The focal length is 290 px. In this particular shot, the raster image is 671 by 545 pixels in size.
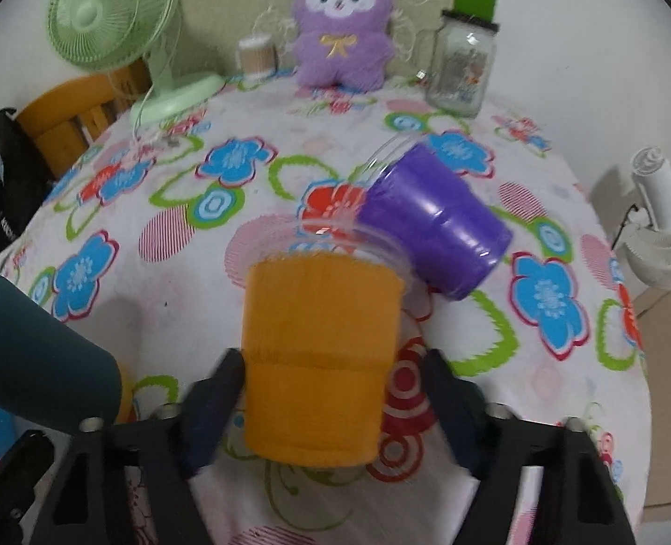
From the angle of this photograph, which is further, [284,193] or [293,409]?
[284,193]

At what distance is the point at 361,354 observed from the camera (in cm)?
8.9

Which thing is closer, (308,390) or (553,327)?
(308,390)

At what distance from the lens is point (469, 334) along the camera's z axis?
5.83 inches

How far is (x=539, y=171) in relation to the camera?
247mm

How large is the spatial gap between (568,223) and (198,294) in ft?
1.03

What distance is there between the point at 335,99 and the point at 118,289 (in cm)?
31.6

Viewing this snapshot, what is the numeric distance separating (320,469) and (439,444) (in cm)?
5.9

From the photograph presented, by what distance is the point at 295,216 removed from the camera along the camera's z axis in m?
0.20

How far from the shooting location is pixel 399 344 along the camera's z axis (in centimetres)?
14.6

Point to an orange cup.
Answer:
(321, 356)

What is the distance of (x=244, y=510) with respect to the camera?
9.7 centimetres

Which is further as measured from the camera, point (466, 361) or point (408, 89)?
point (408, 89)

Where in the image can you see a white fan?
(667,234)

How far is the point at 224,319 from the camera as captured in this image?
154 mm

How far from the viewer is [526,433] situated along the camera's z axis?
2.32 inches

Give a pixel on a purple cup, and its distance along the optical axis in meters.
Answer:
(433, 225), 0.130 meters

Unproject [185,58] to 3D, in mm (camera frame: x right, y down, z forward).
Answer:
(-277, -400, 370)

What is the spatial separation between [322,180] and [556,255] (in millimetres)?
201

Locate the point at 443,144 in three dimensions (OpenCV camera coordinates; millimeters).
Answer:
(109, -130, 257)
